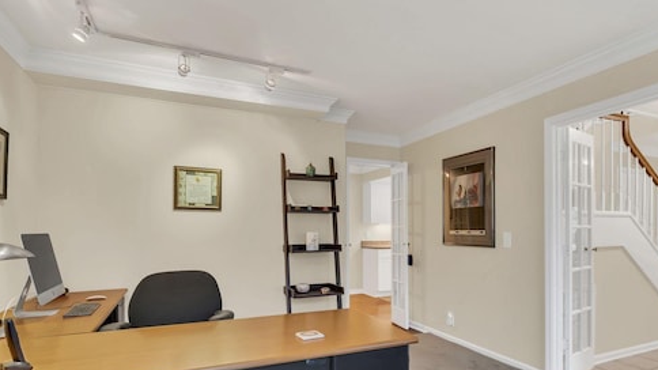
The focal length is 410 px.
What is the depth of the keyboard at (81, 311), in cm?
247.7
